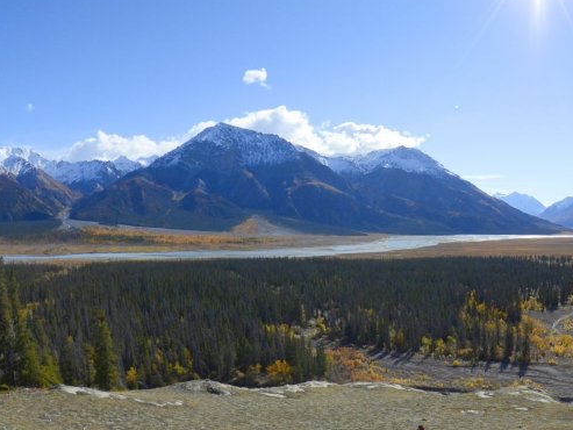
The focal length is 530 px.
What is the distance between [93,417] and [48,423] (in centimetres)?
253

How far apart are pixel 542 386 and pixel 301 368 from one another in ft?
99.9

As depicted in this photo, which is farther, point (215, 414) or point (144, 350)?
point (144, 350)

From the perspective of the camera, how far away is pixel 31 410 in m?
33.8

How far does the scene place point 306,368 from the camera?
6720 cm

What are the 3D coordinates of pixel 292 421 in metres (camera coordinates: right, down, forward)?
(0.62, 14.62, 37.39)

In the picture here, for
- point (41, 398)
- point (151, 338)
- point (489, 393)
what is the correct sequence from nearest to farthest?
point (41, 398) → point (489, 393) → point (151, 338)

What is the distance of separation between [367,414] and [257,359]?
113 ft

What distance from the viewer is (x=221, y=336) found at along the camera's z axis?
264 feet

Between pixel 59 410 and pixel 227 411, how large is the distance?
1045 centimetres

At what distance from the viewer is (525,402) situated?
44.9 m

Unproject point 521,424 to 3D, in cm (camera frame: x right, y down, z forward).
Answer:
(1761, 1589, 3667)

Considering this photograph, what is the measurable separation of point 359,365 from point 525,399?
101 ft

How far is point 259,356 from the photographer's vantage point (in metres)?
72.7

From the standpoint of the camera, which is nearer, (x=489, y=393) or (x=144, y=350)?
(x=489, y=393)

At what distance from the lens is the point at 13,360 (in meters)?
56.0

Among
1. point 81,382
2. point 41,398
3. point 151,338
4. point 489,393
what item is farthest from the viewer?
point 151,338

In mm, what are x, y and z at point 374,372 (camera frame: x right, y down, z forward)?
(12257, 21637, 70382)

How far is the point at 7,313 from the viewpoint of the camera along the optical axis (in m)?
55.8

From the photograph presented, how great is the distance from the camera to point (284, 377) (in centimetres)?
6754

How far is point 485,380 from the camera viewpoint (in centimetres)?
6330

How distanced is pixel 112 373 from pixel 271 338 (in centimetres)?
2538
